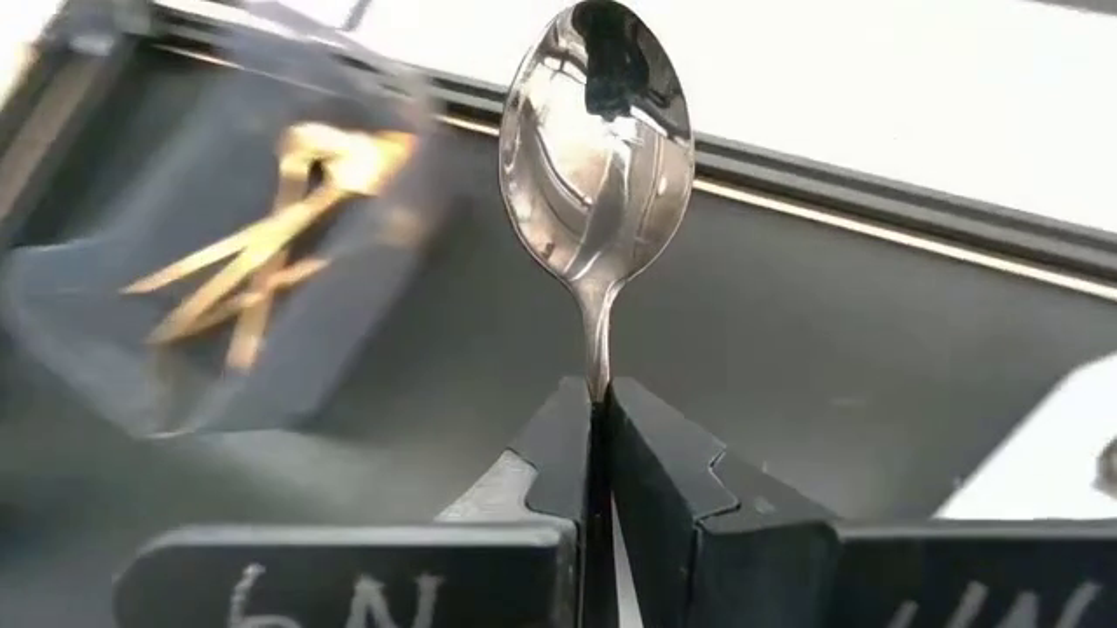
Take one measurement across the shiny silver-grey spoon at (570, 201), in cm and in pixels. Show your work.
Actual size ≈ 3.5 cm
Endpoints: (505, 201), (688, 201)
Size in the image = 688 - 505 = 183 px
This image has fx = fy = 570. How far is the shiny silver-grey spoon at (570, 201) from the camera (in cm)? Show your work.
Distance from the camera = focal length × actual size / size in the image = 570 × 3.5 / 183 = 10.9 cm
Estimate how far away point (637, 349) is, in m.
0.302
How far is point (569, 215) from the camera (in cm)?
10.6
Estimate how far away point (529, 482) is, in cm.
6.6
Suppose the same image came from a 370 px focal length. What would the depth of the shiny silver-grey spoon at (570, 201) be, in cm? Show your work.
Distance from the camera = focal length × actual size / size in the image = 370 × 3.5 / 183 = 7.1 cm
